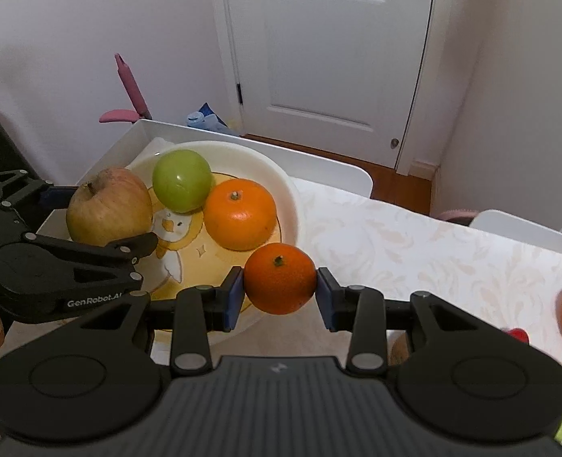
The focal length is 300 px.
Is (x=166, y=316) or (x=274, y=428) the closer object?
(x=274, y=428)

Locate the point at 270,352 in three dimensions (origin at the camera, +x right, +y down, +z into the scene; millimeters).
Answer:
(-7, 89, 204)

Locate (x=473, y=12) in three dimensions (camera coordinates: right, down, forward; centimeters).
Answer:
(61.6, -66.0, 61.4)

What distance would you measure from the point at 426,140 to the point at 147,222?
1201mm

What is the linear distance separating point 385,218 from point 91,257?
0.23m

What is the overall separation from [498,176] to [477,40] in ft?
1.78

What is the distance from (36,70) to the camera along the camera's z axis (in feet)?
1.46

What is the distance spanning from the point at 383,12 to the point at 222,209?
0.95 metres

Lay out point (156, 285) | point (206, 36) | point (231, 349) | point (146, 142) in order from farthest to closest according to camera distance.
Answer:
point (206, 36), point (146, 142), point (156, 285), point (231, 349)

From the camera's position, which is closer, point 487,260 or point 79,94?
point 487,260

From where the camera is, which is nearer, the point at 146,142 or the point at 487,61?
the point at 146,142

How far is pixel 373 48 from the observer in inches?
34.88

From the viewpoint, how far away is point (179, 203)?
244mm

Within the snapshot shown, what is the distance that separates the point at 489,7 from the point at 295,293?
3.426ft

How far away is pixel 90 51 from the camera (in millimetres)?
571

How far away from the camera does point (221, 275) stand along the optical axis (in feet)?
0.77

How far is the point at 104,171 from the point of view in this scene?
0.637 feet

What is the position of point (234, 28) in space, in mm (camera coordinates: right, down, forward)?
(-186, -793, 1003)

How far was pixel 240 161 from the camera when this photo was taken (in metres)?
0.28

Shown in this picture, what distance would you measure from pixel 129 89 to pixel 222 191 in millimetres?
329

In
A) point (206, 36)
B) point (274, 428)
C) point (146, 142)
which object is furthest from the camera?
point (206, 36)

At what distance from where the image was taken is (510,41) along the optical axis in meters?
0.45

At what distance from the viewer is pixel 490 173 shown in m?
0.58
